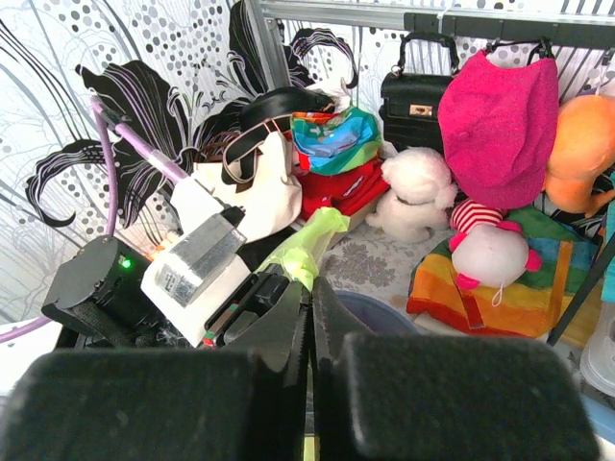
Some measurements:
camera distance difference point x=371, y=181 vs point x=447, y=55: 17.1 cm
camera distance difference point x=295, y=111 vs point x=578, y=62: 27.6 cm
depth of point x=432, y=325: 64.9 cm
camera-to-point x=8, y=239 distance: 65.0 cm
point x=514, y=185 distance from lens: 57.8 cm
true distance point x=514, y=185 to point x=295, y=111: 45.9 cm
